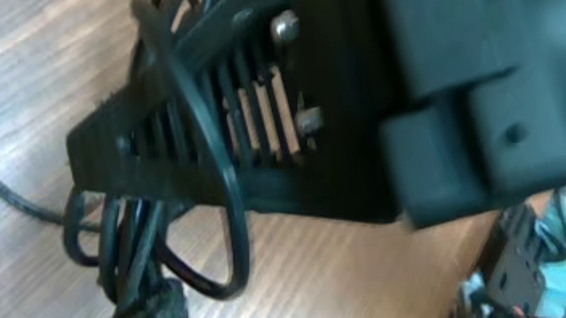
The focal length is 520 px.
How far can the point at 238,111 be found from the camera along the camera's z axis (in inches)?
4.69

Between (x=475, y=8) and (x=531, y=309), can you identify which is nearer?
(x=475, y=8)

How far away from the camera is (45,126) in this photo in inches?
11.37

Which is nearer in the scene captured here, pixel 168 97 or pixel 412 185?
pixel 412 185

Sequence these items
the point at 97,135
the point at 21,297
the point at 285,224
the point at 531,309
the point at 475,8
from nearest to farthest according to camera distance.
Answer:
1. the point at 475,8
2. the point at 97,135
3. the point at 21,297
4. the point at 285,224
5. the point at 531,309

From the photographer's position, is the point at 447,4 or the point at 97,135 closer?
the point at 447,4

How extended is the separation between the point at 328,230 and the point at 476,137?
30.8 centimetres

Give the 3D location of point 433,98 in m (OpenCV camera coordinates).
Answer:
(0.025, -0.010, 0.085)

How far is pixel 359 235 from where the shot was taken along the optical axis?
15.67 inches

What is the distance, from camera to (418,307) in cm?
42.3

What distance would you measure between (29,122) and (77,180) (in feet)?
0.566

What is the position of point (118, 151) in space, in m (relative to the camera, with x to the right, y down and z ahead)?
(-0.039, -0.002, 0.129)

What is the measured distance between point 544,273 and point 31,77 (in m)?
0.454

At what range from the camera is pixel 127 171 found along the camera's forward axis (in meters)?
0.128

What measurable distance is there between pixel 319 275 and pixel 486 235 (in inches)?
7.73

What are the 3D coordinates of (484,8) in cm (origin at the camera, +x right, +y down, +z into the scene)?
(3.2, -2.3, 7.8)

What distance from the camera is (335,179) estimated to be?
0.354 ft

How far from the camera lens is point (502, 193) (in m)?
0.080

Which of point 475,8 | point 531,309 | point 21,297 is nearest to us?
point 475,8

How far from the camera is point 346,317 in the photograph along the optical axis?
0.383 metres

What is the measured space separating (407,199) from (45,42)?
263mm

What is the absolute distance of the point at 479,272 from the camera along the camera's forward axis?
0.452 m
